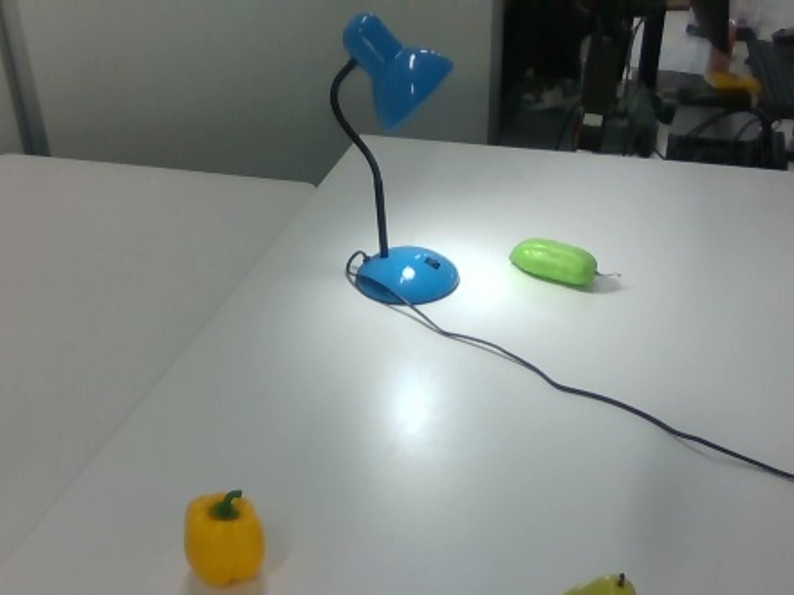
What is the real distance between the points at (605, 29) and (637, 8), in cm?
3.1
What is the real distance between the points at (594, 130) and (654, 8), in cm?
11.3
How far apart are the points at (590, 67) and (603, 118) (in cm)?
5.6
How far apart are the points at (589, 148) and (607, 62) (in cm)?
8.6
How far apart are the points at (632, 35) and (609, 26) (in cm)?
5.3
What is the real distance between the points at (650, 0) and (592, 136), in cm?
12.1
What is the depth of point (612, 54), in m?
0.942
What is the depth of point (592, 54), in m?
0.947
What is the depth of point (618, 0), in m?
0.947
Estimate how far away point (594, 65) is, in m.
0.950
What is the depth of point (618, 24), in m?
0.957
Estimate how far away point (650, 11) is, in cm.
95.9
